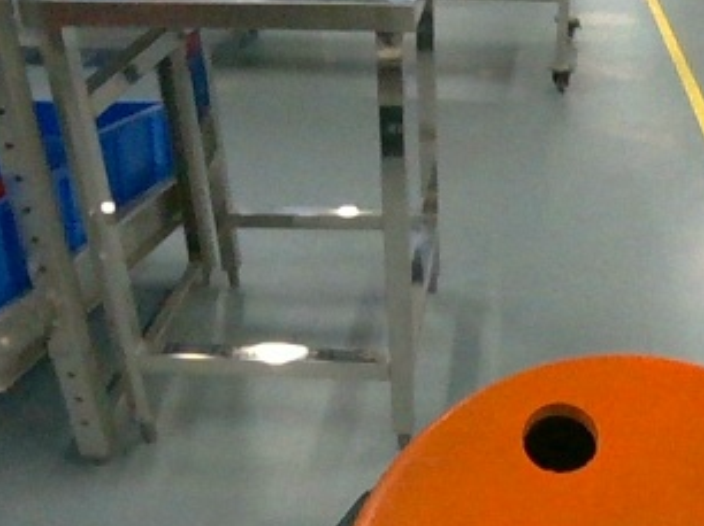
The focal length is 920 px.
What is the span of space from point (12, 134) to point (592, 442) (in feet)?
4.614

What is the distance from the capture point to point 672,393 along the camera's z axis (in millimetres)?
68

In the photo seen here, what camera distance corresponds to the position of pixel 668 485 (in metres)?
0.065

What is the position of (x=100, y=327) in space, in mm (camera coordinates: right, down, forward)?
(-525, 139, 2042)

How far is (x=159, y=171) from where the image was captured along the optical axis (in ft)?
7.173

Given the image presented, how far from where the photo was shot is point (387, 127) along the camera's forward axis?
1348 millimetres

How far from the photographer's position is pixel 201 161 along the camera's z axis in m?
2.055

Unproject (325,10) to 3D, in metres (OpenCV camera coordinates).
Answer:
(-0.033, -0.342, 1.288)

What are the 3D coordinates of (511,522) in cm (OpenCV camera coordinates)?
(1.2, 1.9, 6.6)

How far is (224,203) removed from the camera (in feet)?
6.956

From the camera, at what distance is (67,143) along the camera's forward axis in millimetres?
1448

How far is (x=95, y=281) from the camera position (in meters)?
1.712

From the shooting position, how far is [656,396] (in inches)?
2.66
